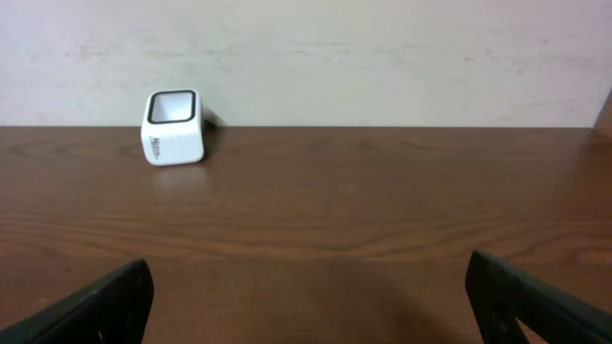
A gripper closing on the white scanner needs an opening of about 3.4 in.
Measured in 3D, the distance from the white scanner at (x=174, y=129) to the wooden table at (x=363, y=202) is 11.4 in.
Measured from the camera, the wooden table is 15.6 in away.
